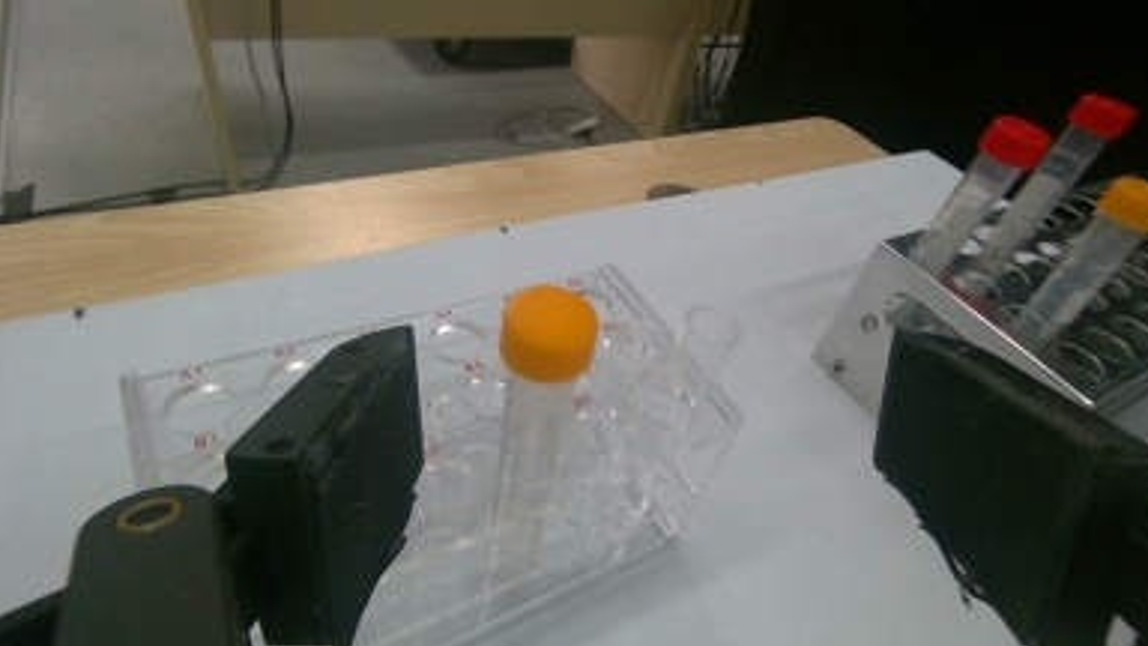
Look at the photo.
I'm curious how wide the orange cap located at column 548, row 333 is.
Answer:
~0.8 inches.
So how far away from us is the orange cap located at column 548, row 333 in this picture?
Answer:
~5.3 inches.
